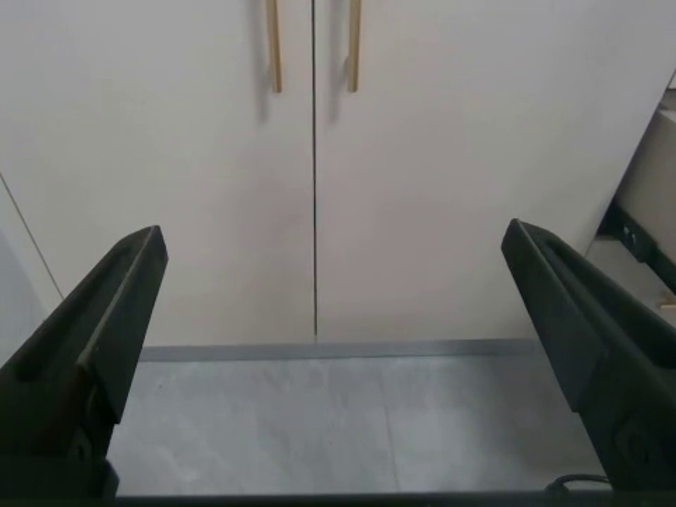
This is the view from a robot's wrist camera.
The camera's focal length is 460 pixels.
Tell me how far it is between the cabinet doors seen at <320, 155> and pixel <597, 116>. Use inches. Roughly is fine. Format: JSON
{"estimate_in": 13}
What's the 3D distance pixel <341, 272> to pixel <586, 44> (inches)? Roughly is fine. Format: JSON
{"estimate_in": 16}
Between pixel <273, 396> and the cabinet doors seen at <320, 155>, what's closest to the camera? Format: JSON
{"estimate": "cabinet doors seen at <320, 155>"}
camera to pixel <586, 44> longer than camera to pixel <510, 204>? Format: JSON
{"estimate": false}
